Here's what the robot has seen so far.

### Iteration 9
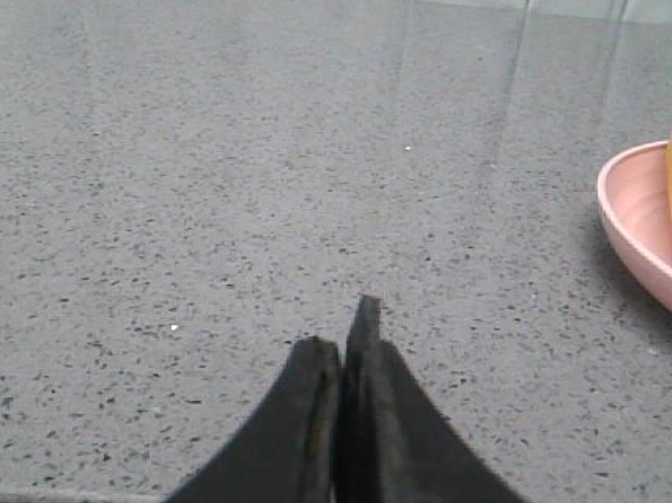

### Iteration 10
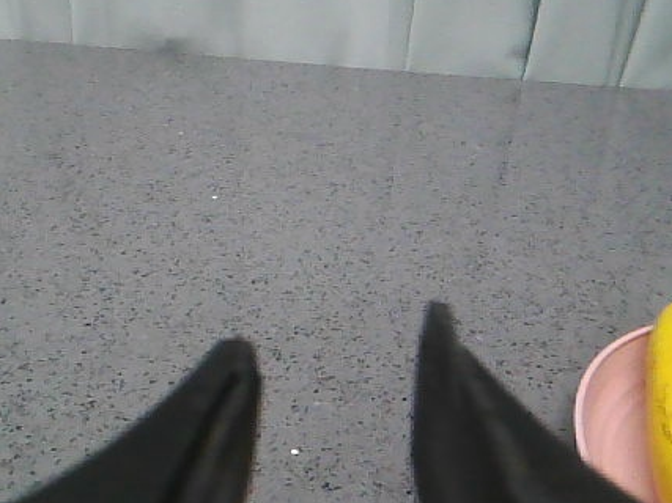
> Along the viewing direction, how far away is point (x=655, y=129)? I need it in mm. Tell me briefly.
658mm from the camera.
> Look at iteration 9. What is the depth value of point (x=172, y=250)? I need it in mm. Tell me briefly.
Depth: 291mm.
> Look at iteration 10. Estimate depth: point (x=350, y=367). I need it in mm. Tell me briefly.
Maybe 377mm.
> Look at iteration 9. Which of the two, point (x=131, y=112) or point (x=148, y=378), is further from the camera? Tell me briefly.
It's point (x=131, y=112).
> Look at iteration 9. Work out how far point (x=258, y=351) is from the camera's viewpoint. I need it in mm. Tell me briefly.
Close to 243mm.
